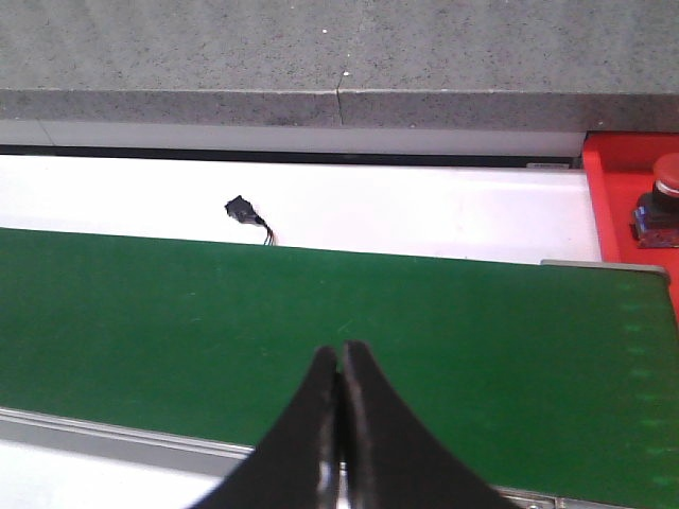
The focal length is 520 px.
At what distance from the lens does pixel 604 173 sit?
491mm

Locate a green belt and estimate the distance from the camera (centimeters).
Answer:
[319, 330], 34.5 centimeters

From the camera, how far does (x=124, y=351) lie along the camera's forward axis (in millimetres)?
352

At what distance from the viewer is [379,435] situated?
0.077m

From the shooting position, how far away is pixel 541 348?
12.51 inches

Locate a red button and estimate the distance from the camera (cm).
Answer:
(663, 195), 39.5 cm

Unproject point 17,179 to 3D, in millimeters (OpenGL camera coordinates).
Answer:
(-369, 72, -609)

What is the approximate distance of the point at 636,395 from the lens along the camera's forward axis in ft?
0.963

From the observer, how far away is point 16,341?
14.47 inches

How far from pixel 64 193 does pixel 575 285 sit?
521 mm

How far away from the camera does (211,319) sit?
1.183ft

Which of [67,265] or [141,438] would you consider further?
[67,265]

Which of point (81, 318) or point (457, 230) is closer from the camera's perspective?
point (81, 318)

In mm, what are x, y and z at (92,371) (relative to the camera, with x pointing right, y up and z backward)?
(-160, -85, -345)

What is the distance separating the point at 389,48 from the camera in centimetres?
51.2

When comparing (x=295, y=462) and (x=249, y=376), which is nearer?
(x=295, y=462)

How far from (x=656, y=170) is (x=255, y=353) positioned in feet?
1.049

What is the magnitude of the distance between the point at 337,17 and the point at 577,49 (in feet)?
0.797

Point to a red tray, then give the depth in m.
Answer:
(626, 195), 0.472 m

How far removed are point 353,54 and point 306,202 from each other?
0.495 feet
